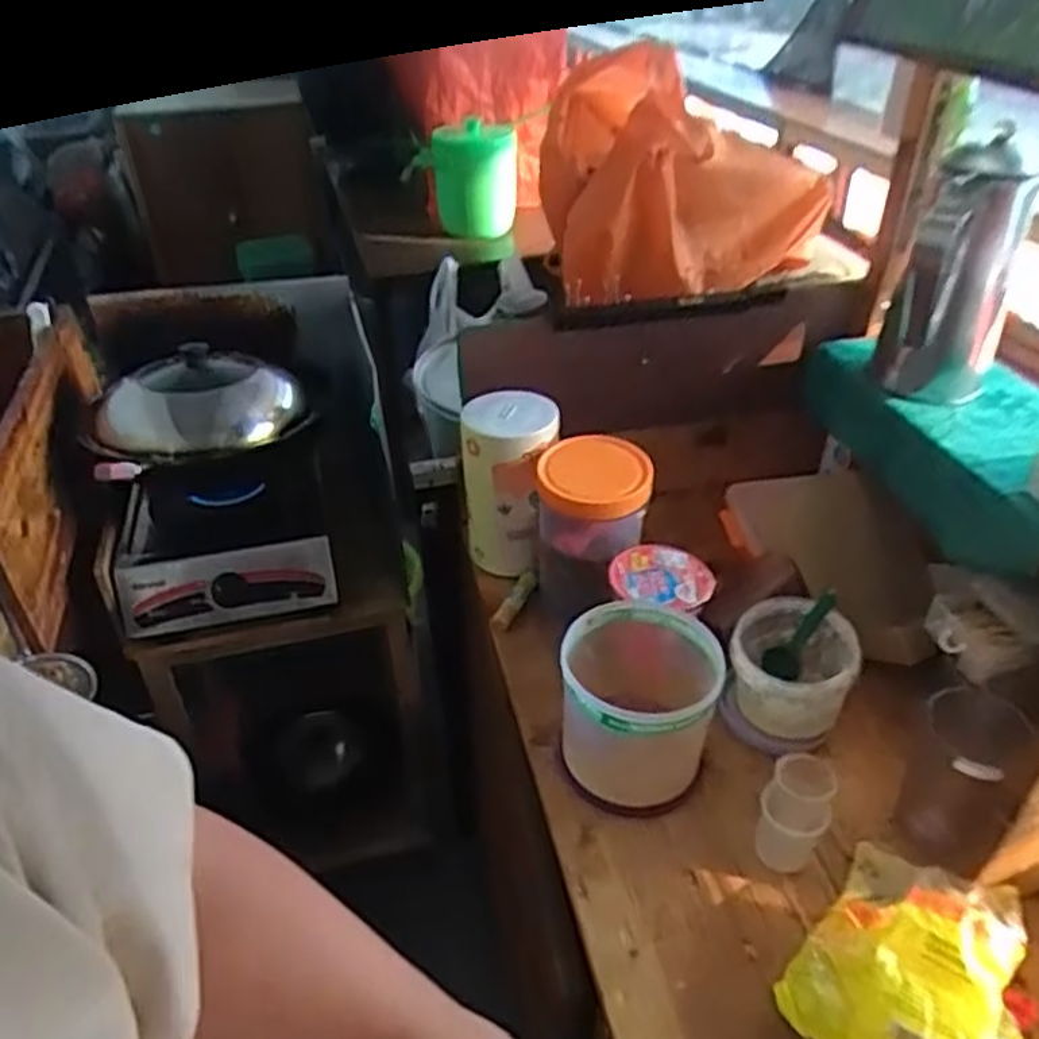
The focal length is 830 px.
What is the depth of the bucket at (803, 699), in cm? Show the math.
Edge pixels: (788, 596), (788, 752)
True size ≈ 15.6 cm
Apparent size = 752 - 596 = 156 px
Distance = focal length · true size / apparent size = 830 · 15.6 / 156 = 83.0 cm
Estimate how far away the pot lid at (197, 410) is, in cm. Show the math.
Edge pixels: (86, 438), (307, 409)
True size ≈ 31.9 cm
Apparent size = √((307 - 86)² + (438 - 409)²) = 223 px
Distance = focal length · true size / apparent size = 830 · 31.9 / 223 = 118.7 cm
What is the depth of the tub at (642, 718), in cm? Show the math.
Edge pixels: (642, 602), (642, 811)
True size ≈ 19.7 cm
Apparent size = 811 - 602 = 209 px
Distance = focal length · true size / apparent size = 830 · 19.7 / 209 = 78.2 cm
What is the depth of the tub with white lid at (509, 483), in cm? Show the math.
Edge pixels: (509, 389), (509, 579)
True size ≈ 23.0 cm
Apparent size = 579 - 389 = 190 px
Distance = focal length · true size / apparent size = 830 · 23.0 / 190 = 100.5 cm
